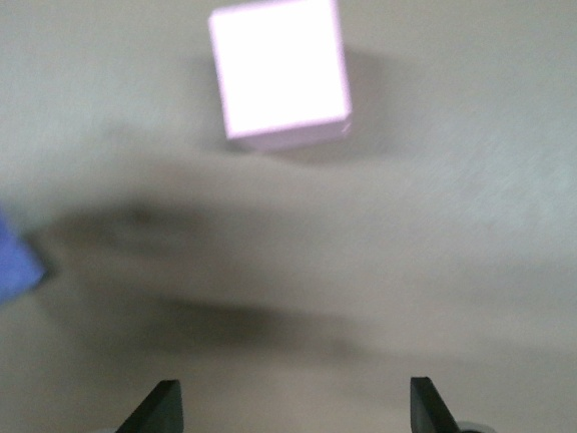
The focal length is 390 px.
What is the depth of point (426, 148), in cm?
24.5
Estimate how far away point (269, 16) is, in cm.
18.5
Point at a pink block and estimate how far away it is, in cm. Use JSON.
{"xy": [278, 55], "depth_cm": 18.6}
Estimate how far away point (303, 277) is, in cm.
25.8
